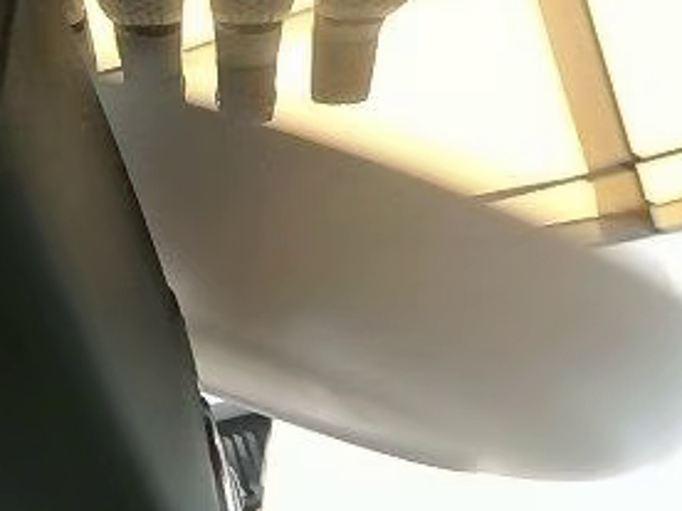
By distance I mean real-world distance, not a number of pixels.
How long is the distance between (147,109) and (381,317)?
5.2 cm

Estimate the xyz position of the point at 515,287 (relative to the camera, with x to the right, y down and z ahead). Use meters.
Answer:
(0.029, 0.005, 0.137)

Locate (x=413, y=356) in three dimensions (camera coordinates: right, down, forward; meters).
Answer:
(0.012, 0.018, 0.136)

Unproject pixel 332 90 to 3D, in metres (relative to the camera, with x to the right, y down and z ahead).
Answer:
(-0.002, -0.033, 0.151)

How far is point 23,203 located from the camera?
5.7cm

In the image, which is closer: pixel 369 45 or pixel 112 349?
pixel 112 349

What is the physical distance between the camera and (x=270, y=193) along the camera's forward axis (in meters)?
0.119

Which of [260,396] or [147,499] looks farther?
[260,396]

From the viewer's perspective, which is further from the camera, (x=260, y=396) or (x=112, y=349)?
(x=260, y=396)

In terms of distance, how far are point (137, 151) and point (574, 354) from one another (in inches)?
3.42

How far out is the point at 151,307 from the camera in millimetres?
80

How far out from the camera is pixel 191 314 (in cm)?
12.3

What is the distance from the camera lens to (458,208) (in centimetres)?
12.8

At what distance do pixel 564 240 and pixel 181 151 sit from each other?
6.7 cm

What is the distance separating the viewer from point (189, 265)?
0.391 ft

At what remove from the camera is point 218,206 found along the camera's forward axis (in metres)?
0.117

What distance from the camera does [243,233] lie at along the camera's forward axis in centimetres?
12.0

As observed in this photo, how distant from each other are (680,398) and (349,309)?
0.073 m

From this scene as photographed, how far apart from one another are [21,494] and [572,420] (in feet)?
0.382

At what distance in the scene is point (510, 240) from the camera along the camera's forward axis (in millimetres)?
133
